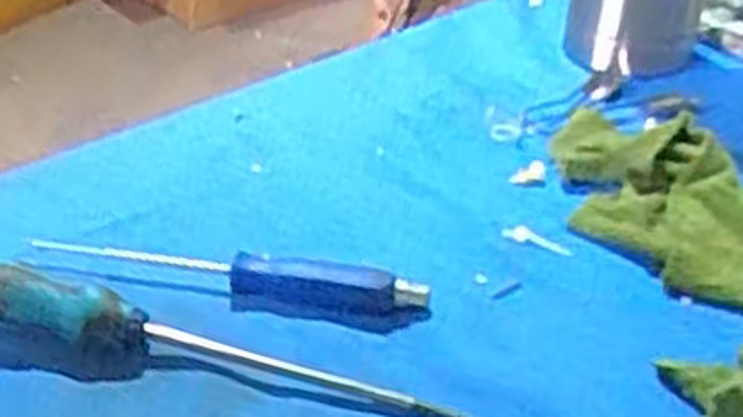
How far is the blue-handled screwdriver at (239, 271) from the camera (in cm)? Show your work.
Edge pixels: (34, 248), (431, 294)
True size across the line of sight ≈ 18.5 cm
Size in the image = √((431 - 34)² + (294 - 248)²) = 400 px
Focal length ≈ 1160 px
Distance = focal length · true size / size in the image = 1160 · 18.5 / 400 = 53.6 cm
